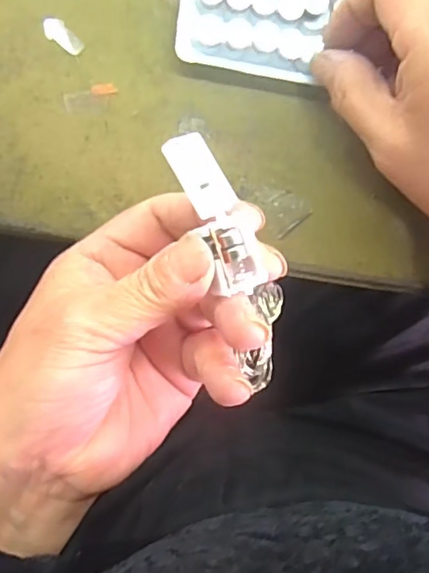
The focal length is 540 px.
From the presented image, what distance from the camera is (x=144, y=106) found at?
0.242 meters

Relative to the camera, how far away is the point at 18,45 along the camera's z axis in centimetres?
23.7

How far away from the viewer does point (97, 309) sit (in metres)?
0.181

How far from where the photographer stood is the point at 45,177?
9.33 inches

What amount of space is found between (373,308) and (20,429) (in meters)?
0.242

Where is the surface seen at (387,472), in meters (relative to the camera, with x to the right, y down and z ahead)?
(0.113, 0.120, 0.340)

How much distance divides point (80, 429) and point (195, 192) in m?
0.090

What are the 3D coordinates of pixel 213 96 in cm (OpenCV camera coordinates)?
(0.0, -8.4, 24.5)

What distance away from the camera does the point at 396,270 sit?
0.250 m

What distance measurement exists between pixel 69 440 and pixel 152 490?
0.142 metres

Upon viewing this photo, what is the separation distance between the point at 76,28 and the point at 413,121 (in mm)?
149

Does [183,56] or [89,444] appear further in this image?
[183,56]

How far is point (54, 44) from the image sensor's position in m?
0.239

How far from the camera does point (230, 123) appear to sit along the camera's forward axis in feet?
0.799

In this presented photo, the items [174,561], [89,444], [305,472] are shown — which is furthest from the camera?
[305,472]

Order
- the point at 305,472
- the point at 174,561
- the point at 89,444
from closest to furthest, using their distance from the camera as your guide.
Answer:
the point at 174,561
the point at 89,444
the point at 305,472

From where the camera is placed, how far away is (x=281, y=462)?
0.329 m

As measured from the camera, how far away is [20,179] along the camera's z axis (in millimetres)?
235

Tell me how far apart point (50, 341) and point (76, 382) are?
0.016 meters

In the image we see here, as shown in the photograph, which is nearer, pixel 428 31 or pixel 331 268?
pixel 428 31

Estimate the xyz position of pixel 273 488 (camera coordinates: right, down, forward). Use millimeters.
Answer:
(35, 119, 313)

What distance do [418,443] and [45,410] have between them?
25.9cm

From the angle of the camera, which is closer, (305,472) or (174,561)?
(174,561)
